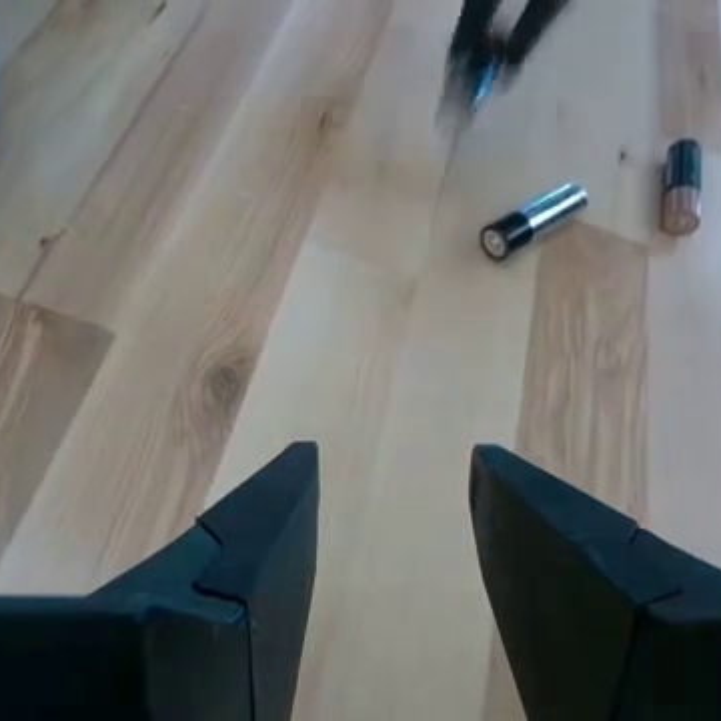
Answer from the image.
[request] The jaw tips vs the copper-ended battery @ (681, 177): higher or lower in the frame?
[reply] Lower
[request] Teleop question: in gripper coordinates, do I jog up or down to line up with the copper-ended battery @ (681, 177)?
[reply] Up
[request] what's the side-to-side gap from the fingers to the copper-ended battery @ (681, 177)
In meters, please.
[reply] 0.136 meters right
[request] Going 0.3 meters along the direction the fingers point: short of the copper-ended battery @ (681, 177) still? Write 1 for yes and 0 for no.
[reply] 0
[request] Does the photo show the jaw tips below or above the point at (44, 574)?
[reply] Above
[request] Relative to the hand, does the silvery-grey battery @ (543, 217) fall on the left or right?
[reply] Right
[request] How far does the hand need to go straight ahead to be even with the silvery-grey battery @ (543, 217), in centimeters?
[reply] 15.8 centimeters
